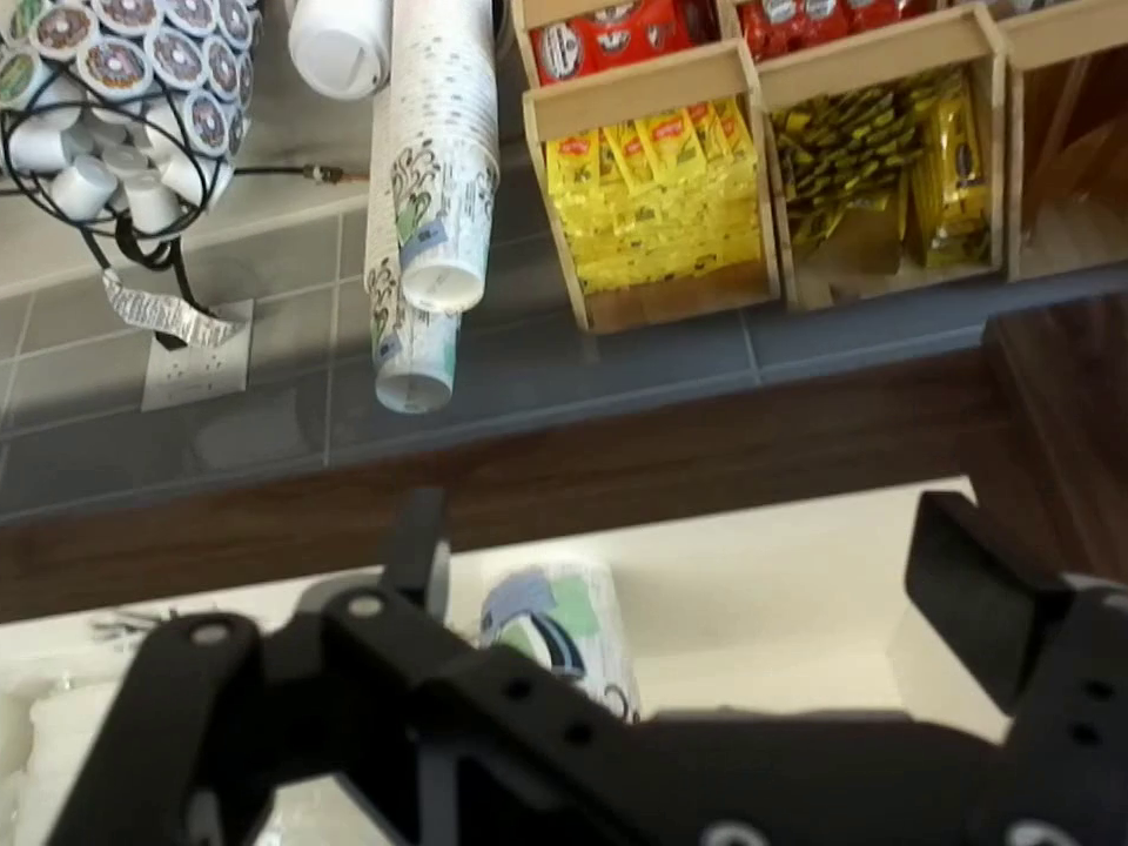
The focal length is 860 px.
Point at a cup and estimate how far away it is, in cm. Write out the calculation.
Location: (82, 186)
Opposite edges: (61, 211), (105, 167)
Size in pixels = √((105 - 61)² + (211 - 167)²) = 62 px
Real size ≈ 5.4 cm
Distance = focal length × real size / size in pixels = 860 × 5.4 / 62 = 74.9 cm
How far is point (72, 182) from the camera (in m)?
0.723
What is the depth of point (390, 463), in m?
0.408
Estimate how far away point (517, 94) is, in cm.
76.7
